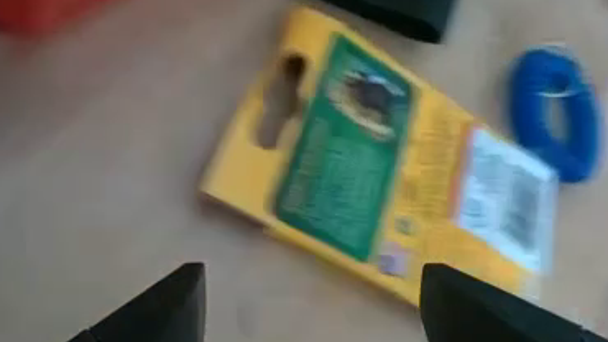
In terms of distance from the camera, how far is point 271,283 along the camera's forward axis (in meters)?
0.14

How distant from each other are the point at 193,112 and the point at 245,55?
0.084ft

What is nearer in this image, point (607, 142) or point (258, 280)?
point (258, 280)

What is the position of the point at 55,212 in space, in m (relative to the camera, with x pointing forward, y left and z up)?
(0.119, 0.058, -0.010)

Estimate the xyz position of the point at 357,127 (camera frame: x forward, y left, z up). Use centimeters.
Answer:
(15.6, -1.5, 1.2)

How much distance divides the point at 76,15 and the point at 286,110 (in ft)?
0.20

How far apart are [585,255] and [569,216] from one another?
0.02m

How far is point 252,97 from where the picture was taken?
5.92 inches

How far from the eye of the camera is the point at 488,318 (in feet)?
0.27

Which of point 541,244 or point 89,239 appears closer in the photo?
point 89,239

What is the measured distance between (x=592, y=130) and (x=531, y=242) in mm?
68

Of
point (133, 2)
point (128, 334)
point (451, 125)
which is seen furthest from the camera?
point (451, 125)

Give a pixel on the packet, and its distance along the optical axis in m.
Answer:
(386, 173), 0.156 m

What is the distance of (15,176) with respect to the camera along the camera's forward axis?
0.12 m

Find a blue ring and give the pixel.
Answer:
(554, 109)

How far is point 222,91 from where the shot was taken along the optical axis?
15.0 cm

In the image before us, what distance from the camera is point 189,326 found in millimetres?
87

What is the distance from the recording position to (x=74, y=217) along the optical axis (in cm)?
12.1

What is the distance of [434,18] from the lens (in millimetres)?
182
